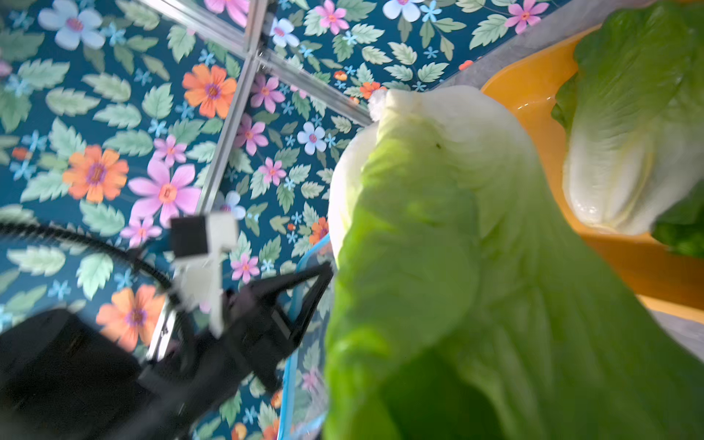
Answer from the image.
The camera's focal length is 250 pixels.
Range to the point at [258, 425] (centimetres)? Answer in a sentence.
It's 63.8 centimeters away.
How far is the point at [369, 360] from me, looking through this camera (centimetres)? Answer in a sentence.
Its depth is about 6.8 centimeters.
Which sits closer to the camera, the point at [320, 419] or the point at [617, 17], in this frame? Answer in a sentence.
The point at [320, 419] is nearer the lens.
